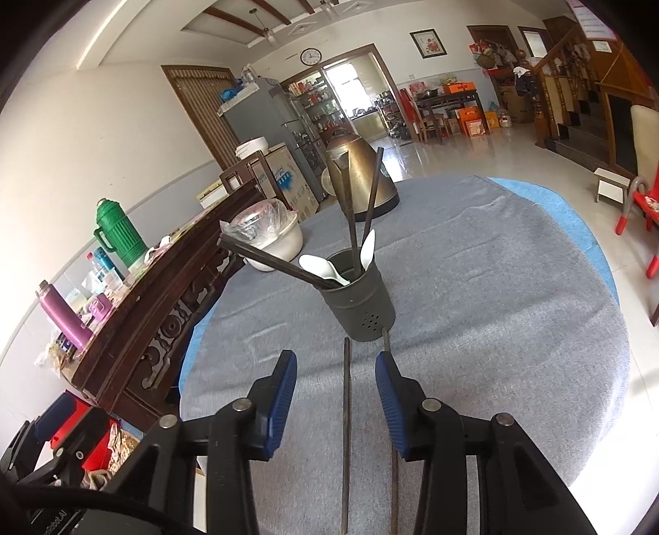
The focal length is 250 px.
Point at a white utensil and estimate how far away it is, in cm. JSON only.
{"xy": [319, 266], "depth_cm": 31.4}
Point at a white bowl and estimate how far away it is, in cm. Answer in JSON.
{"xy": [259, 143], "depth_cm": 206.6}
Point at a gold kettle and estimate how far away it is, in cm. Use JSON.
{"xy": [344, 142], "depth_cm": 52.4}
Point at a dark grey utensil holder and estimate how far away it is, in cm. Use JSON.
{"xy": [362, 307], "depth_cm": 29.5}
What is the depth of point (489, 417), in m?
0.187
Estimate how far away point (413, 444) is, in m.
0.063
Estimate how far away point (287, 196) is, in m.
2.139
